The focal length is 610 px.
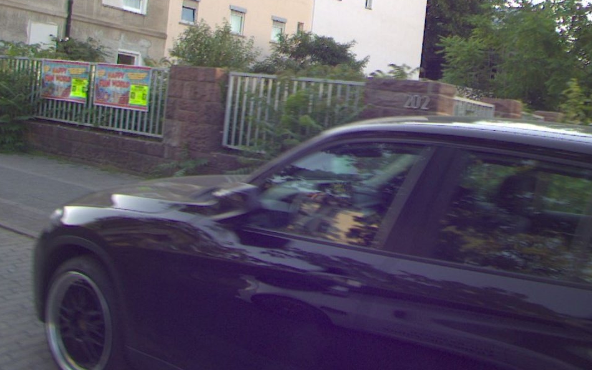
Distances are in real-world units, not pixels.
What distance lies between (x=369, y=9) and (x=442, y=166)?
41918mm

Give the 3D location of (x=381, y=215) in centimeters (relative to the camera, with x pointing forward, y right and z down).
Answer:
(387, 54, 18)

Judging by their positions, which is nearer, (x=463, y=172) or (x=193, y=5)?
(x=463, y=172)

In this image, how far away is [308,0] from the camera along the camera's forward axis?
38754mm

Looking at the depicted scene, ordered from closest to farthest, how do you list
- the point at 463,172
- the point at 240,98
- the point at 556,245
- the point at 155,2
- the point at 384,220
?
the point at 463,172 → the point at 556,245 → the point at 384,220 → the point at 240,98 → the point at 155,2

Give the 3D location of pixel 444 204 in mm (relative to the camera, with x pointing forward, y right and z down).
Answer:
(2183, 534, 66)

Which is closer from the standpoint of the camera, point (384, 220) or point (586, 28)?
point (384, 220)

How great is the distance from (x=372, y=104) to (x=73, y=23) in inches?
992

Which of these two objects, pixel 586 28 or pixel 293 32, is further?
pixel 293 32

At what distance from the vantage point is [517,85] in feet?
65.1

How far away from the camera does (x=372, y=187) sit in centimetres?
389

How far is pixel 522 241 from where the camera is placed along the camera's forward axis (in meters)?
3.28

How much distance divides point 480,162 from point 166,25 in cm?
3280

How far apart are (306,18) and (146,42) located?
36.4ft

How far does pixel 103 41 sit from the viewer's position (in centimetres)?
3044

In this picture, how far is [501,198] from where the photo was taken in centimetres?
302

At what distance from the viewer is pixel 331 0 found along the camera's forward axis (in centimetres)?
3972

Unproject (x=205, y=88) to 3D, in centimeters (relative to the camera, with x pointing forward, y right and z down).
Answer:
(916, -132, -139)

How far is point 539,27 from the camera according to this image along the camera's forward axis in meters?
14.6

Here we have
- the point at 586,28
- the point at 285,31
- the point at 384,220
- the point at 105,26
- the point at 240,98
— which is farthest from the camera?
the point at 285,31

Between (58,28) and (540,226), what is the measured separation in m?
29.0

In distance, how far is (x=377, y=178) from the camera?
386 cm

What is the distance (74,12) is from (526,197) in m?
29.4
